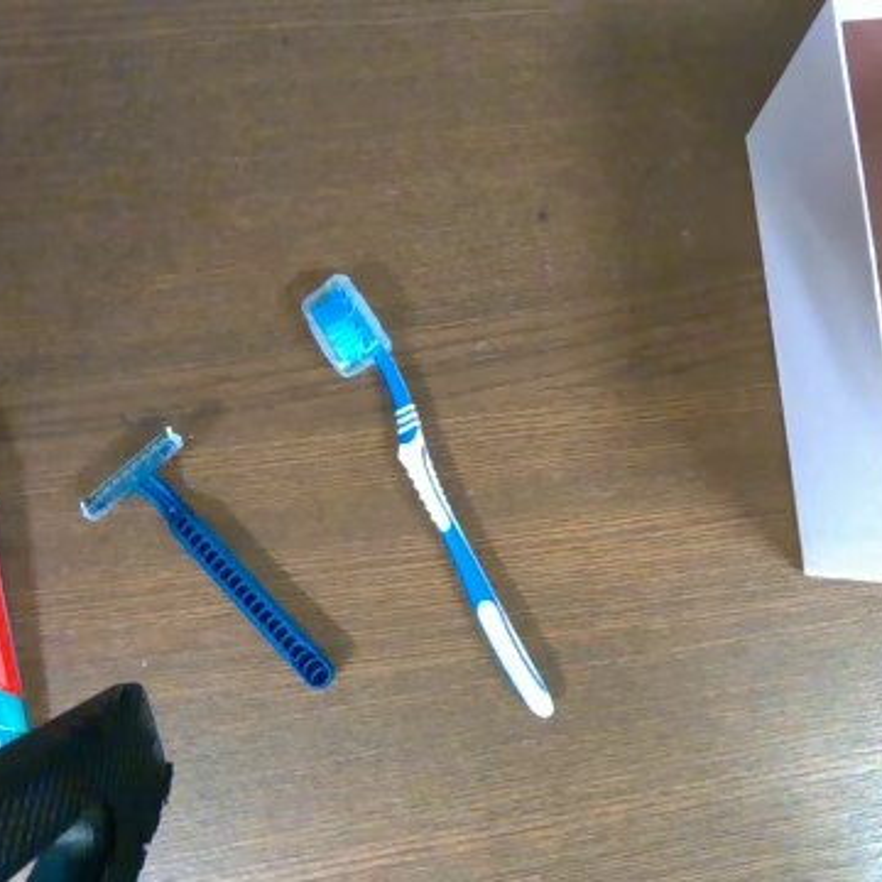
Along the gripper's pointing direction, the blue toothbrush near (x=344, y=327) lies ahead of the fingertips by 22.8cm.
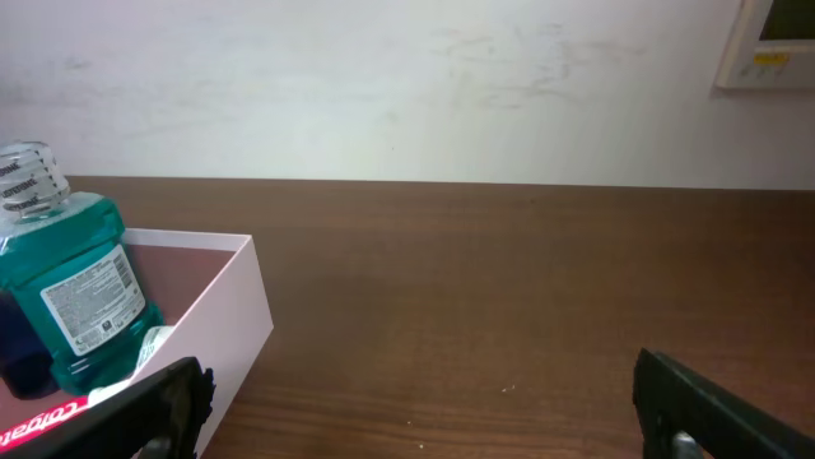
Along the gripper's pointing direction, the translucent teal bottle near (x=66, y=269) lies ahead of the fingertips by 15.2cm.
